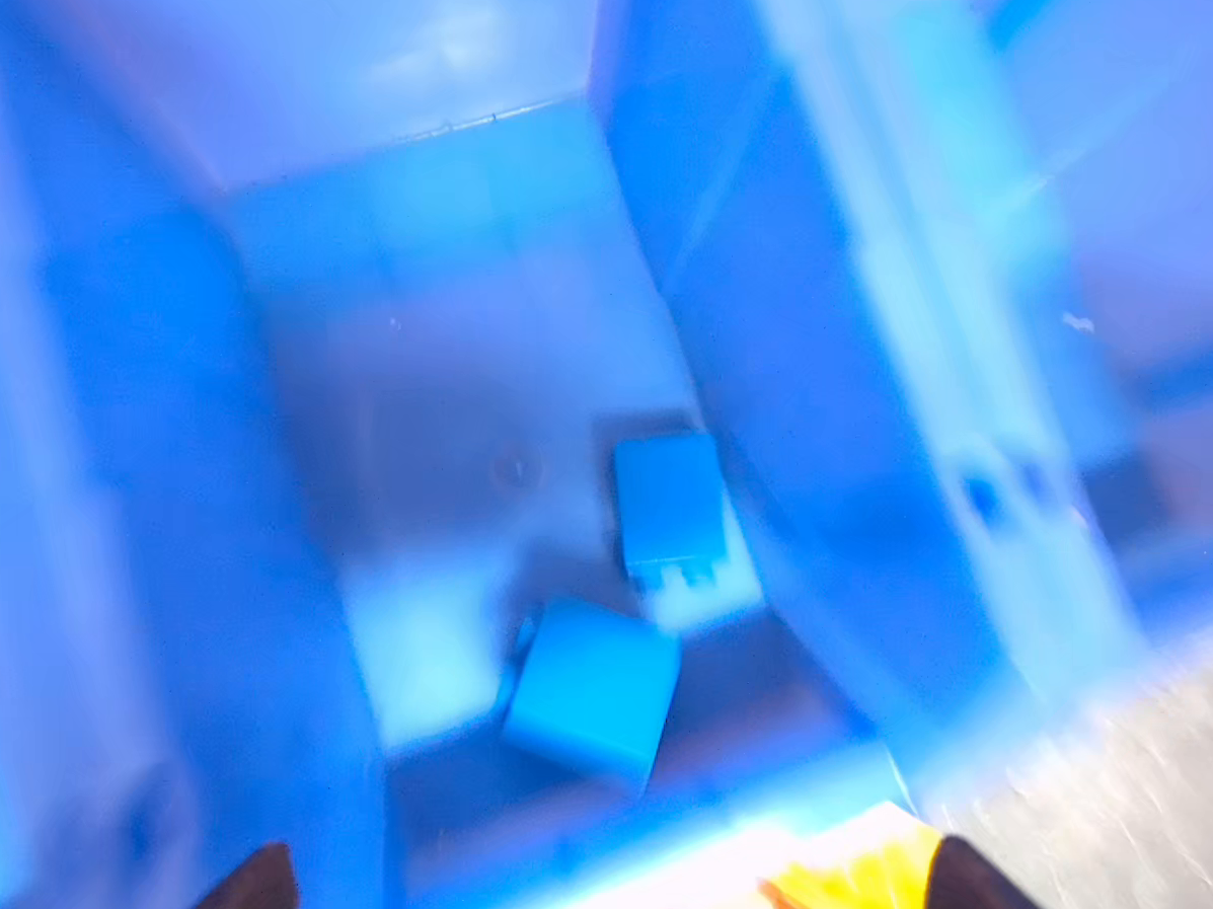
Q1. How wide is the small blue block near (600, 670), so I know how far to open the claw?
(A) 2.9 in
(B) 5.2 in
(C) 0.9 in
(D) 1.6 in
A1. D

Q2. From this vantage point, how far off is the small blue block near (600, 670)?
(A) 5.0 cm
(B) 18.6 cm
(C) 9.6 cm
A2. B

